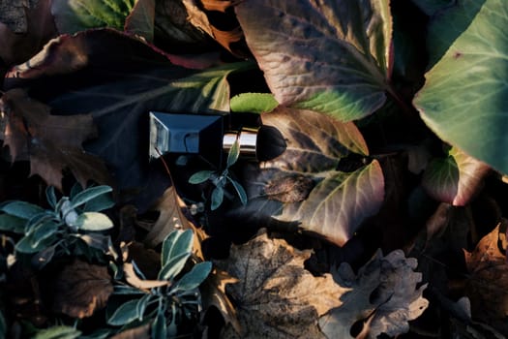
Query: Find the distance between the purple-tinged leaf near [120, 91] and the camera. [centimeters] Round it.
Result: 73 centimeters.
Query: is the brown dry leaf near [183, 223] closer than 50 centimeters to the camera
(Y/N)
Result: N.
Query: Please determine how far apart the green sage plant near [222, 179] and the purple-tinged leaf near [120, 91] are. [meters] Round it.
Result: 0.11 meters.
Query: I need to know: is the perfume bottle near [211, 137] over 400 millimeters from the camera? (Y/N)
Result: Y.
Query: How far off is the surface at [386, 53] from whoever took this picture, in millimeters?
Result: 704 millimeters.
